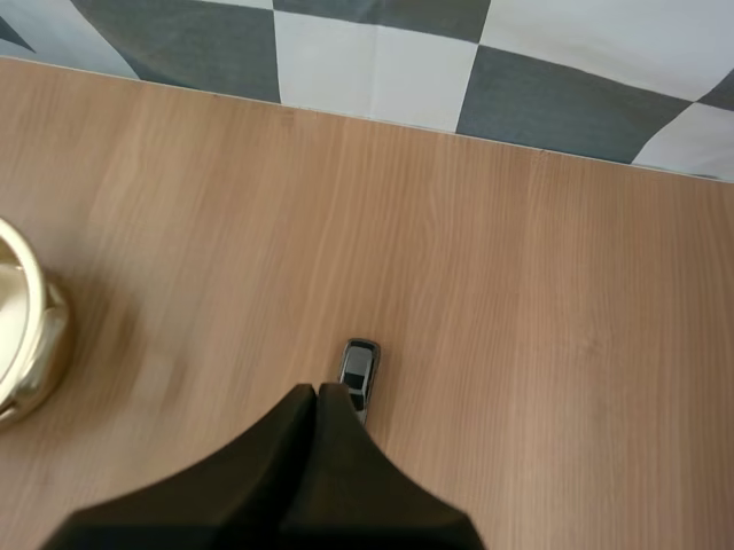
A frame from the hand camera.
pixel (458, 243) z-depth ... 352 millimetres
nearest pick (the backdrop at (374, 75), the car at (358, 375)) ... the car
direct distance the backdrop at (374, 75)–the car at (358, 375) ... 238 millimetres
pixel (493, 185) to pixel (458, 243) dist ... 61 millimetres
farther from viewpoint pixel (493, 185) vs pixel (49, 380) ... pixel (493, 185)
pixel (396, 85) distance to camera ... 364 millimetres
